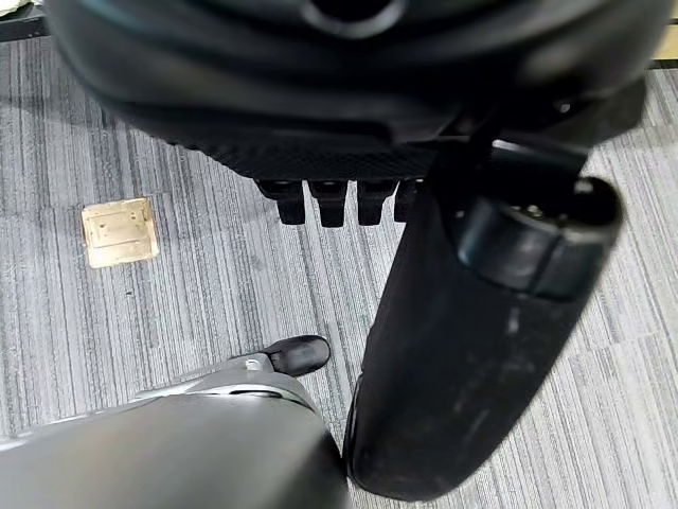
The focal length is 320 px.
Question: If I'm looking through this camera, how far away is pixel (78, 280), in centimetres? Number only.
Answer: 55

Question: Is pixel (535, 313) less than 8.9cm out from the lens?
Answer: Yes.

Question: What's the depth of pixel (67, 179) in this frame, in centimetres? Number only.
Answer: 58

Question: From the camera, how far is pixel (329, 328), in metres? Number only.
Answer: 0.61

